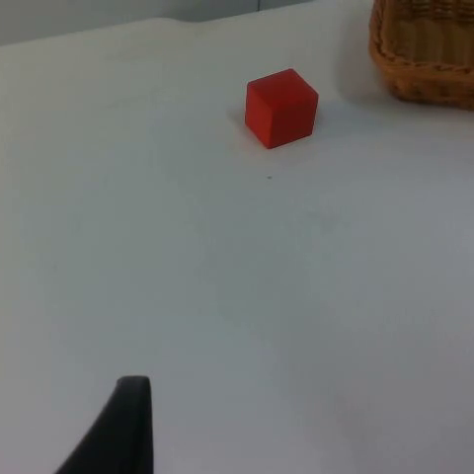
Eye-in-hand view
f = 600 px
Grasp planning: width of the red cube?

7.4 cm

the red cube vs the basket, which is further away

the basket

